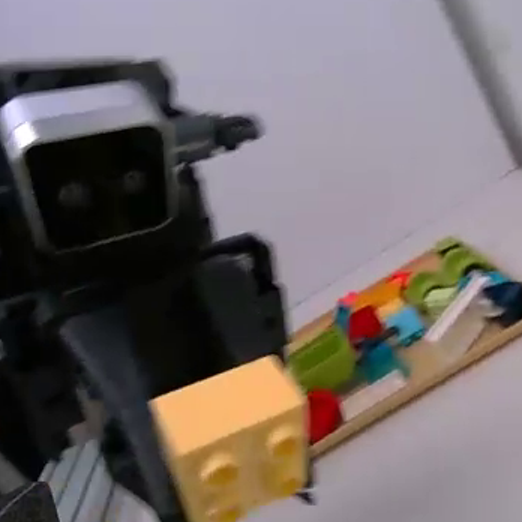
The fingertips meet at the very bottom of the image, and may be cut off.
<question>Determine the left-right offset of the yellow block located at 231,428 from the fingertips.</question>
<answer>Left by 27 mm</answer>
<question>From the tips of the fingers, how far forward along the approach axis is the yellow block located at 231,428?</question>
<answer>About 37 mm</answer>
